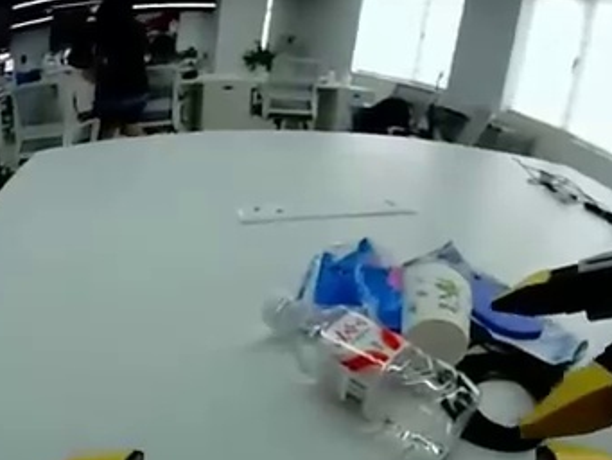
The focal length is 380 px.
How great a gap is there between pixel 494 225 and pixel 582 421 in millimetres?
575

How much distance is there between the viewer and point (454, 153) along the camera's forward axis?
1.191 metres

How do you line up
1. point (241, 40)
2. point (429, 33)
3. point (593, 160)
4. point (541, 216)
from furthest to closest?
1. point (241, 40)
2. point (429, 33)
3. point (593, 160)
4. point (541, 216)

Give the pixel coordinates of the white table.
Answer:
(128, 315)

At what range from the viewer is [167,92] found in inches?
108.43

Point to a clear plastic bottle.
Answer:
(372, 365)

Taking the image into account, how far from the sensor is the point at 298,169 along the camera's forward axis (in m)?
0.755

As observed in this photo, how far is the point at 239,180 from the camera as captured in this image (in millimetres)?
665

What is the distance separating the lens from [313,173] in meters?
0.741

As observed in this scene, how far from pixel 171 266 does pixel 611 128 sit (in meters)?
2.631

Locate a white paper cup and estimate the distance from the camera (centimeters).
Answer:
(437, 304), 28.0 centimeters

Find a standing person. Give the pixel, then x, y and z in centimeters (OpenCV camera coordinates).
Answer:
(112,61), at (-132.2, -120.1, 219.5)

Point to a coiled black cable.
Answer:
(501, 392)

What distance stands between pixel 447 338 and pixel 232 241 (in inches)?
11.14

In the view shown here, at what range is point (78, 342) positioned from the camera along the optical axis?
0.904 ft

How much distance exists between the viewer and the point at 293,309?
304mm

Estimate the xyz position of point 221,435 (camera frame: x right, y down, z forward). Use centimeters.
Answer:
(-5.8, 13.3, 22.0)

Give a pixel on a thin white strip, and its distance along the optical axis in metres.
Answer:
(318, 214), 0.561 metres

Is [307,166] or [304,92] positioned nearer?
[307,166]

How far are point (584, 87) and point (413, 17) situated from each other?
2.069 meters

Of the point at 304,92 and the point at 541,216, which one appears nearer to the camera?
the point at 541,216

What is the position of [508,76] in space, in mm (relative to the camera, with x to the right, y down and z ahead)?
(1530, -1264, 2502)

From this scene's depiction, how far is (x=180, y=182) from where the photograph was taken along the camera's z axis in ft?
2.079
